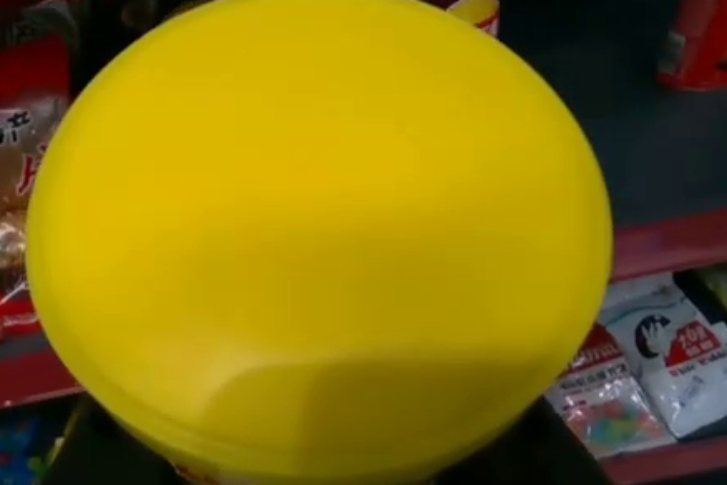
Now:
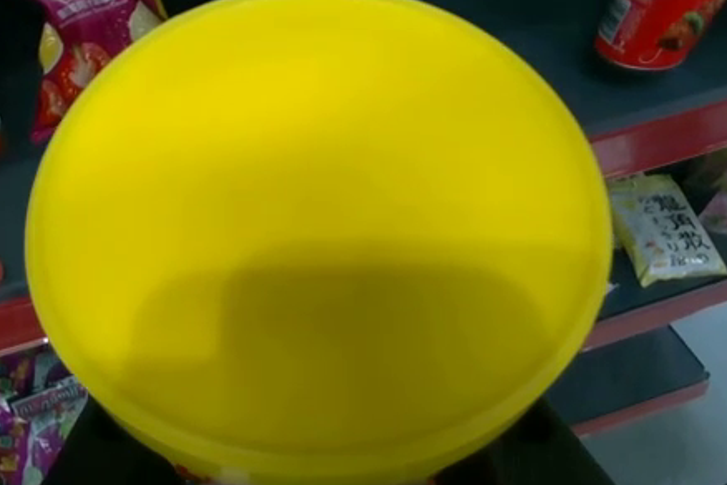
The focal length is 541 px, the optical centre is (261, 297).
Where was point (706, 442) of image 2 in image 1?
out of view
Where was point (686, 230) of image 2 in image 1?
out of view
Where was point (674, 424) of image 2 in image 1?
out of view
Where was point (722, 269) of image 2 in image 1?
out of view
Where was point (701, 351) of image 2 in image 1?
out of view
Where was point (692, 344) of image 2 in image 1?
out of view
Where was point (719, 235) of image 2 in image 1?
out of view
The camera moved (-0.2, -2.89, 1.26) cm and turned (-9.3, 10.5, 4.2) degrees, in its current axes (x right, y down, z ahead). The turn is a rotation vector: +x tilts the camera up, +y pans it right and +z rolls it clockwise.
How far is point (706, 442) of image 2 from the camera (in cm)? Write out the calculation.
Same point in image 1: out of view, so can't triangulate
Estimated depth ~ 117.5 cm
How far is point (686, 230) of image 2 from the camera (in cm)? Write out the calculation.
Same point in image 1: out of view, so can't triangulate
Estimated depth ~ 82.5 cm
